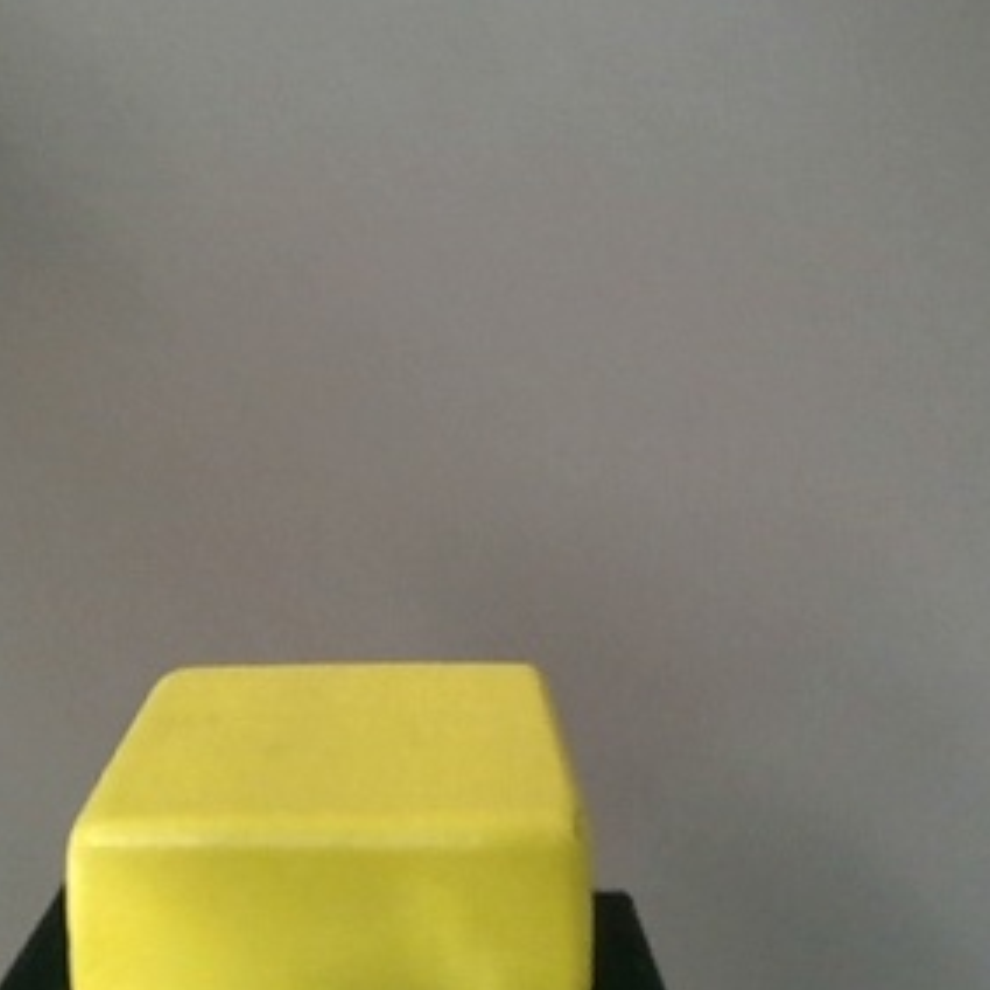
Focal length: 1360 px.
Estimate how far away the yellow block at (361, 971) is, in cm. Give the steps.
Physical span ≈ 5.0 cm
Edges: (76, 978), (591, 967)
Span in the image = √((591 − 76)² + (978 − 967)²) = 515 px
Distance from the camera = focal length × physical span ÷ span in the image = 1360 × 5.0 ÷ 515 = 13.2 cm
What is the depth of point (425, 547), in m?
0.45
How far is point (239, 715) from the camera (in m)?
0.16
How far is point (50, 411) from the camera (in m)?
0.46
